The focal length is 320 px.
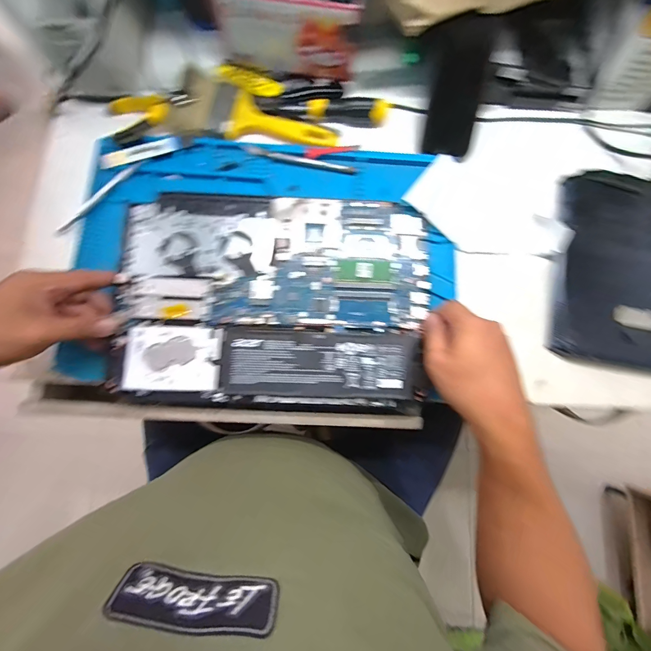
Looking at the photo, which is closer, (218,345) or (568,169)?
(218,345)

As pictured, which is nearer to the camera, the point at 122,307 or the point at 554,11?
the point at 122,307

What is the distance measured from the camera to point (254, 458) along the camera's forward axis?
1.170 feet

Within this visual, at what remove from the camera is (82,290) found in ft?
1.152

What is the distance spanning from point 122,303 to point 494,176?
0.491 metres

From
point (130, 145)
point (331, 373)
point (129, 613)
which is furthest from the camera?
point (130, 145)

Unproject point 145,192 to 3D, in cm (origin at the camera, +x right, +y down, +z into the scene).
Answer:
(-22.9, -16.9, 40.9)

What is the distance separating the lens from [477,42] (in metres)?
0.380

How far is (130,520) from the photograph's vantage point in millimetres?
260

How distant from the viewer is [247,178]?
426 millimetres

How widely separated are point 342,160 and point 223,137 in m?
0.160

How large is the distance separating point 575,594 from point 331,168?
500mm

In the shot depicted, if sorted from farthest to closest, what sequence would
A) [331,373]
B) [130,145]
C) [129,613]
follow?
[130,145] > [331,373] > [129,613]

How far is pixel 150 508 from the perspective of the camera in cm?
27.2

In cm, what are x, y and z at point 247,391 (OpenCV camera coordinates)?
(-8.6, 7.3, 35.7)

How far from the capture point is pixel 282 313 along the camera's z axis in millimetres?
373

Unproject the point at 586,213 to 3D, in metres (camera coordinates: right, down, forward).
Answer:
(0.338, -0.145, 0.417)

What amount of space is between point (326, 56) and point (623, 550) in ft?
4.798

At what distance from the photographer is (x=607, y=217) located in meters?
0.415

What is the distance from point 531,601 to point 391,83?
0.628 meters

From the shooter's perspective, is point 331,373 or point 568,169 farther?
point 568,169

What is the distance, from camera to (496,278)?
0.413 m

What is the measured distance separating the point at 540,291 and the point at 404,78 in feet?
1.184
